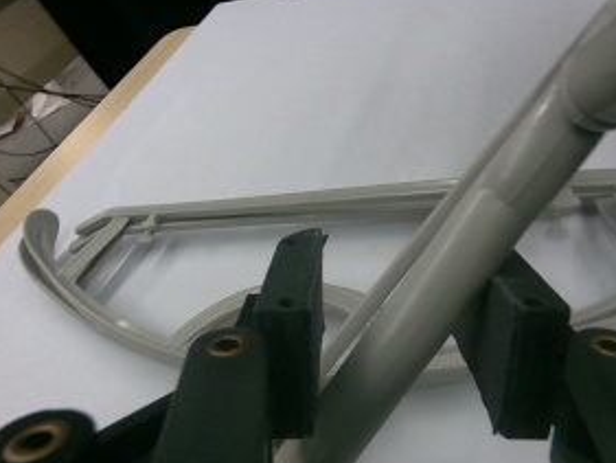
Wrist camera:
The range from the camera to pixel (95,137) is 502 millimetres.
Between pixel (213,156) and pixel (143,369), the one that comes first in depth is pixel (143,369).
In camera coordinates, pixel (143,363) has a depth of 259 millimetres.
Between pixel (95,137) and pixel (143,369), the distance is 325 millimetres.
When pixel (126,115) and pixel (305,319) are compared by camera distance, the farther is pixel (126,115).
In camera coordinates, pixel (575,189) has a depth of 218 millimetres.
